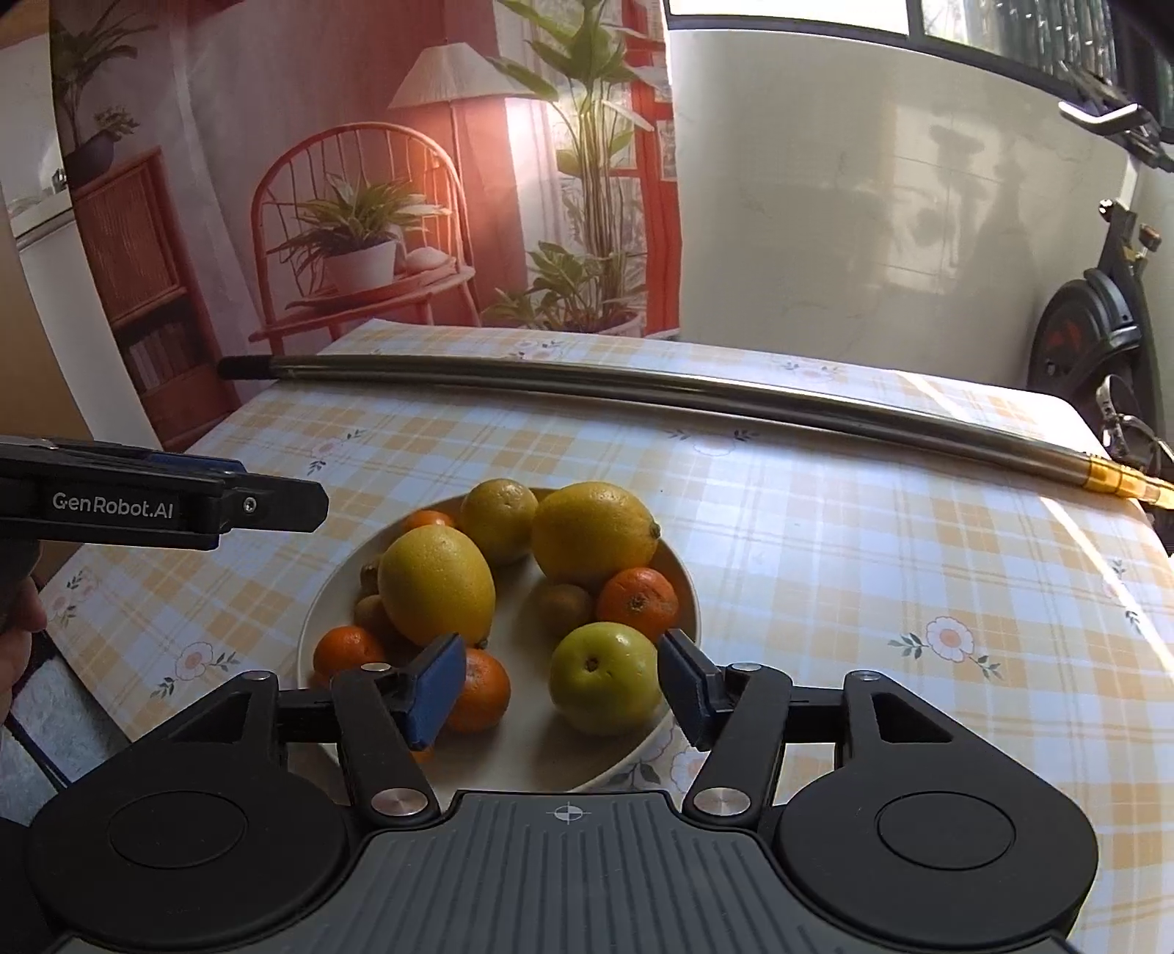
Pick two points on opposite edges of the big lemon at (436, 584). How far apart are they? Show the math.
True span ~ 5.5 cm
Edges: (378, 586), (493, 584)
Span in pixels = sqrt((493 - 378)**2 + (586 - 584)**2) = 115 px
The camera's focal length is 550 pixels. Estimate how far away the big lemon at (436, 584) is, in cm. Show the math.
Distance from the camera = focal length * true span / span in pixels = 550 * 5.5 / 115 = 26.3 cm
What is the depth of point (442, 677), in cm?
11.0
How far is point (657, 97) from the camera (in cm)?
92.4
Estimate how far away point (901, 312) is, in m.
1.205
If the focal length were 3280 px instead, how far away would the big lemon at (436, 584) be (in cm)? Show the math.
Distance from the camera = focal length * true span / span in pixels = 3280 * 5.5 / 115 = 156.9 cm
